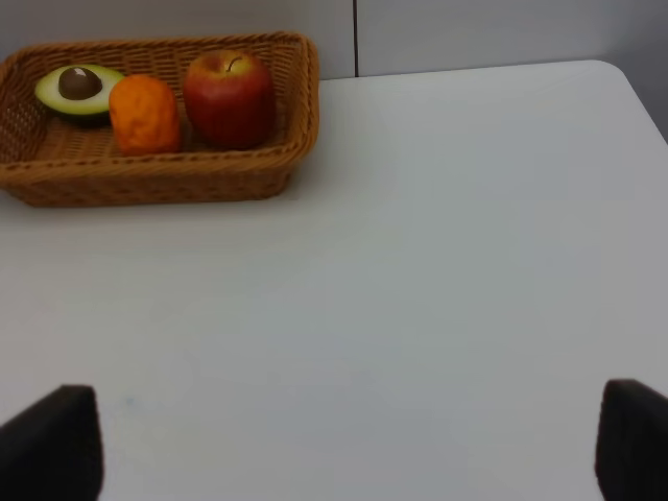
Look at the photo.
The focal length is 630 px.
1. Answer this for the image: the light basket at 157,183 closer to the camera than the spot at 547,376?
no
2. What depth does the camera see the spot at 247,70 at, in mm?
540 millimetres
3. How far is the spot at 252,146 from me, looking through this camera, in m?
0.582 metres
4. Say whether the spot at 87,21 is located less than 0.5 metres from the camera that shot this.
no
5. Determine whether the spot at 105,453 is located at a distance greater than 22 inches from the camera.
no
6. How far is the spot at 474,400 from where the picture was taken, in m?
0.407 metres
